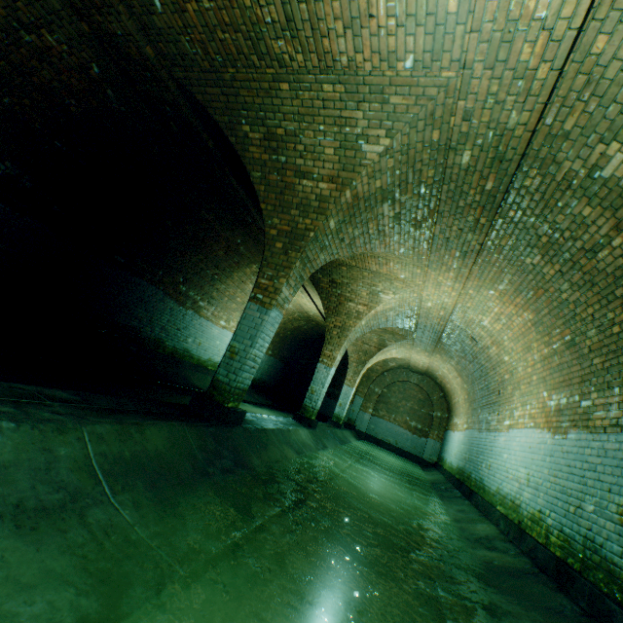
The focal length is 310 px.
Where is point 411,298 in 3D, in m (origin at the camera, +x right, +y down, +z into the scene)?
(2.77, -0.36, 8.63)

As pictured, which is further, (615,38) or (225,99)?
(225,99)

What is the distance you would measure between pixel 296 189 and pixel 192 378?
8.11m

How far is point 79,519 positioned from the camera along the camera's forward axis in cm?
180

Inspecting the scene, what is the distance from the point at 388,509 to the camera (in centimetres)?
573

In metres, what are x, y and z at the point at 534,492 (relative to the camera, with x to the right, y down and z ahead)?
(3.61, 2.91, 5.03)

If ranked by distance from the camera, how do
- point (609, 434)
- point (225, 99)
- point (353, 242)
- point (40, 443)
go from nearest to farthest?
1. point (40, 443)
2. point (609, 434)
3. point (225, 99)
4. point (353, 242)

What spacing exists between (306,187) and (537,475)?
19.6 feet

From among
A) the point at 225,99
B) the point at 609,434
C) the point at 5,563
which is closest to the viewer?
the point at 5,563

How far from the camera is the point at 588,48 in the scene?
2613 millimetres

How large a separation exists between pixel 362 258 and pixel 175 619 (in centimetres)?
707

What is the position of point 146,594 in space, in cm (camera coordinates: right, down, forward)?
(-83, 143, 157)

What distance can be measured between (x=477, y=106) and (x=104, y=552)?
15.7 ft

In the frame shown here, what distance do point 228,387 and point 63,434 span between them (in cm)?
254

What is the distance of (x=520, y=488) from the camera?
5.59 m

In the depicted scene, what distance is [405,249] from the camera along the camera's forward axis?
6355 millimetres

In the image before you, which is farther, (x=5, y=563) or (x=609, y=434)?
(x=609, y=434)

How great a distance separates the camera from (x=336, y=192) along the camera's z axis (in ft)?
15.1

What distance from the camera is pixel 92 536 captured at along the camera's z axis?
5.72 ft

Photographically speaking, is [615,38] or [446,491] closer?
[615,38]

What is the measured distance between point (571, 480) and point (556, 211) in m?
3.54

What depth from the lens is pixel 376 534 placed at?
4164 mm

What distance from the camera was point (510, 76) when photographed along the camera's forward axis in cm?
294
